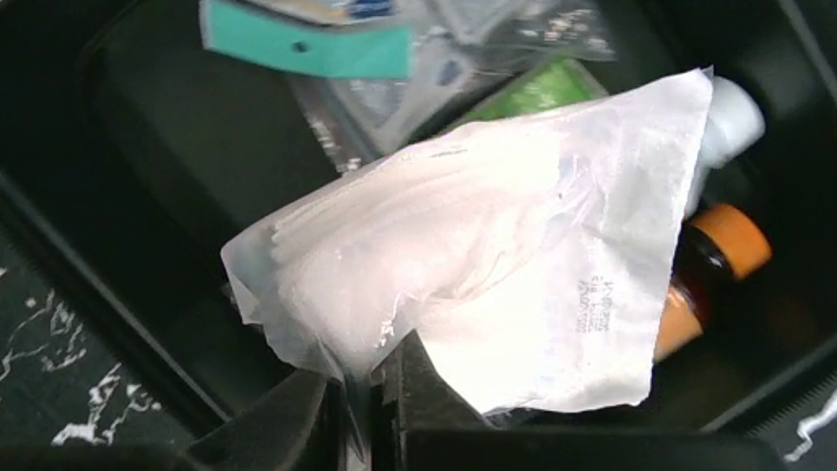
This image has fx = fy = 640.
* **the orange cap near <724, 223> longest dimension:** 2.8 cm
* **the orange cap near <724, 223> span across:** 1.7 cm
